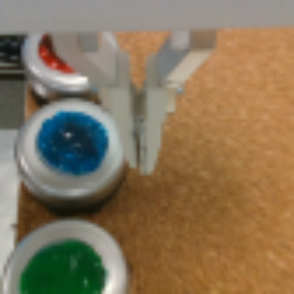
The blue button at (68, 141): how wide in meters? 0.041
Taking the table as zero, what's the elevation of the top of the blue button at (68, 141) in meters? 0.048
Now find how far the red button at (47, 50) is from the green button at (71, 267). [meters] 0.145
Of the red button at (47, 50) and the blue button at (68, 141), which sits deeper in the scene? red button
